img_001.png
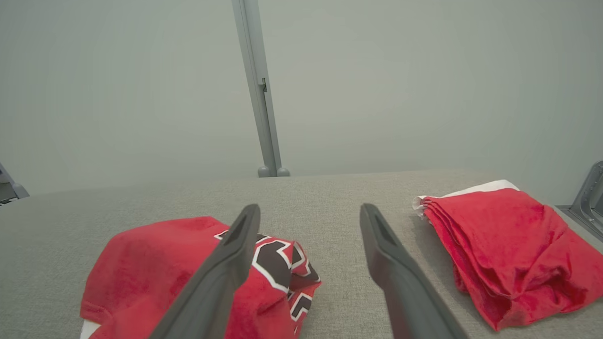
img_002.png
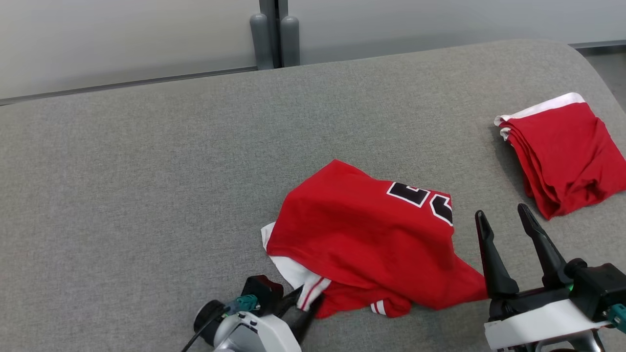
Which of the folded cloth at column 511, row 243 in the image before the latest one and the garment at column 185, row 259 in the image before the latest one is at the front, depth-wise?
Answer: The garment.
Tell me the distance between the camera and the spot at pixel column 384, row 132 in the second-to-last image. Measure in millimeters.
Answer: 708 mm.
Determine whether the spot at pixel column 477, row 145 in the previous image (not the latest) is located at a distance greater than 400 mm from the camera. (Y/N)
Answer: Y.
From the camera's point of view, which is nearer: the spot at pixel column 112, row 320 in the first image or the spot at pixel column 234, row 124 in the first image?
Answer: The spot at pixel column 112, row 320 in the first image.
